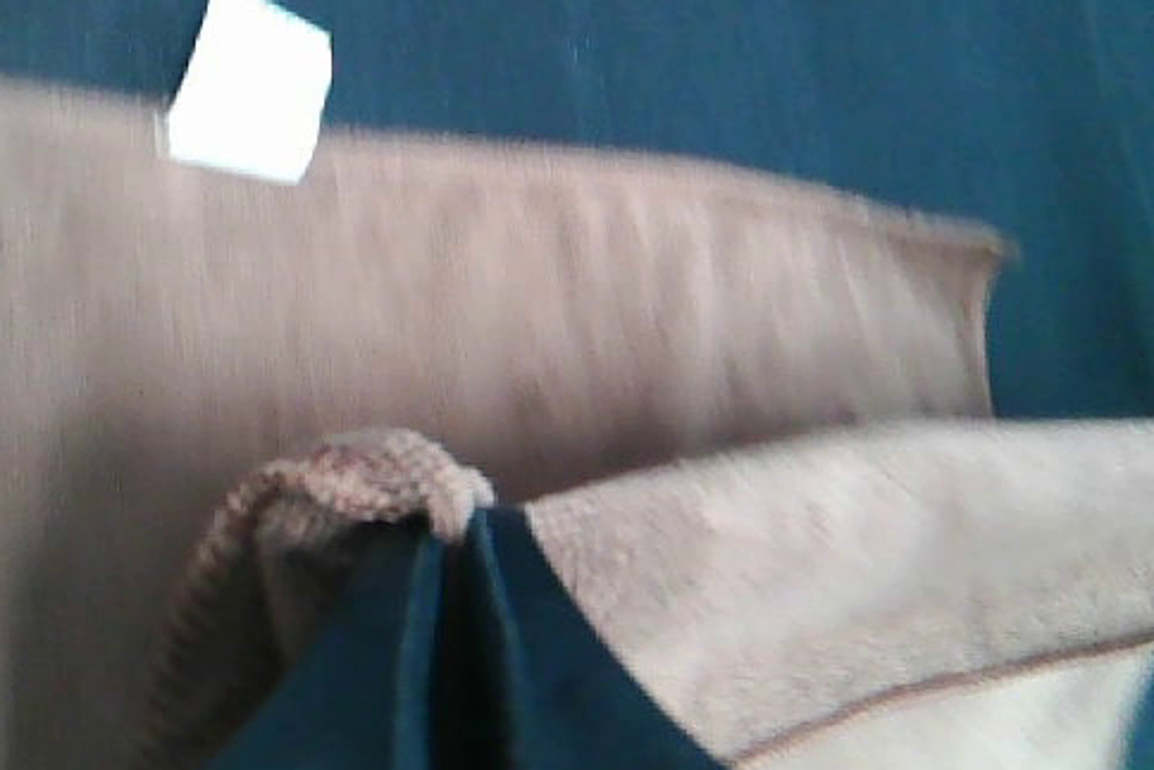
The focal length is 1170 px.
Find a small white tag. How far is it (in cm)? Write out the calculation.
Pixel: (249, 101)
Endpoints: (190, 64), (319, 112)
Span in the image = √((319 - 190)² + (112 - 64)²) = 138 px
Real span ≈ 3.0 cm
Depth = focal length × real span / span in the image = 1170 × 3.0 / 138 = 25.4 cm
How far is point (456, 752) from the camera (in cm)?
9.9
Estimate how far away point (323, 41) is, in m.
0.26
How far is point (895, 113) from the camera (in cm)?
40.4
